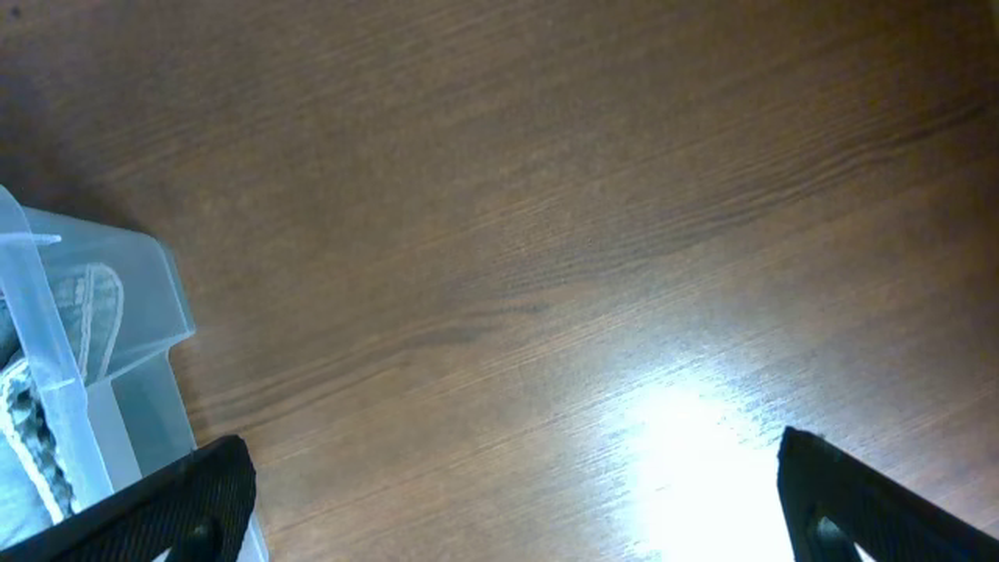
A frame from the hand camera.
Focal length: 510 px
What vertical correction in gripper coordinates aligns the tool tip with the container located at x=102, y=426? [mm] down by 64mm
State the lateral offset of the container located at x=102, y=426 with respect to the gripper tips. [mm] left by 155mm
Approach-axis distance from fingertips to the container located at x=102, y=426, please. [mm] 83mm
